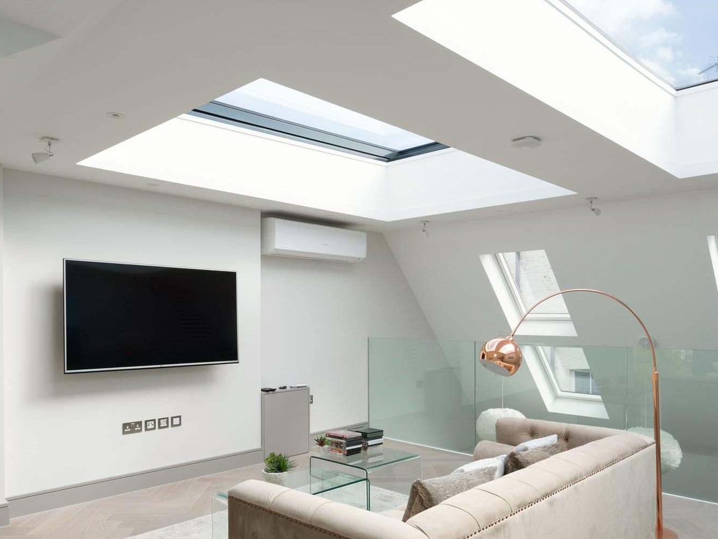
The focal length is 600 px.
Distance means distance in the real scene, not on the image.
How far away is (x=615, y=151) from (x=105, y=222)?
12.9ft

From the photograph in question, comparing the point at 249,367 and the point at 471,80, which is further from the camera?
the point at 249,367

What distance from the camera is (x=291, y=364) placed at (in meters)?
6.50

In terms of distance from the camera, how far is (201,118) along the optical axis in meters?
4.93

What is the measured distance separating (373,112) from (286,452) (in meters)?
4.00

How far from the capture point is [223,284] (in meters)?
5.56

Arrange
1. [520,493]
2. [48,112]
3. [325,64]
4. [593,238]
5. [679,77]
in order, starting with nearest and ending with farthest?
[520,493] < [325,64] < [48,112] < [679,77] < [593,238]

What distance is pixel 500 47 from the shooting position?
2763 mm

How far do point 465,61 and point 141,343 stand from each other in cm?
361

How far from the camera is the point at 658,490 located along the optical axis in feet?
11.1

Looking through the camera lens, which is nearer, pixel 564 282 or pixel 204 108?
pixel 204 108

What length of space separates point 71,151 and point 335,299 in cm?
362

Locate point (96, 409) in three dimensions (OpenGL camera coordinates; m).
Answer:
(-2.10, -1.12, -4.83)

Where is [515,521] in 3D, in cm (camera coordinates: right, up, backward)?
(57, -91, -215)

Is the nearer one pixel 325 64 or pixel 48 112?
pixel 325 64

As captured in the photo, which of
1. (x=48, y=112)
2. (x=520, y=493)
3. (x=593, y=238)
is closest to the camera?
(x=520, y=493)

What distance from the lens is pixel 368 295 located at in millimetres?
7421

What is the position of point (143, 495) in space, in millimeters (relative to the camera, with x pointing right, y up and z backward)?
(-1744, -1829, -4895)

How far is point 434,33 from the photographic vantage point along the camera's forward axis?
239cm

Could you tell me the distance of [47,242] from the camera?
15.3 ft

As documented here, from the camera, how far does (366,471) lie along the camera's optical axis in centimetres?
402

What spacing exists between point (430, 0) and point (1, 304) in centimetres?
365

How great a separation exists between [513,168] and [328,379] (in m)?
3.53
